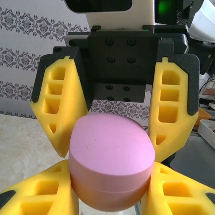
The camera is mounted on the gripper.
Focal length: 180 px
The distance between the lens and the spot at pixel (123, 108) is 79.7 cm.
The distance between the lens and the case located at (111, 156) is 7.2 cm.
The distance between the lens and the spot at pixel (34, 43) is 65.9 cm.
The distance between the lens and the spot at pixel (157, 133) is 9.7 cm.
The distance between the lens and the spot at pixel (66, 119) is 11.3 cm.
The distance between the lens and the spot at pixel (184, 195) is 6.8 cm.
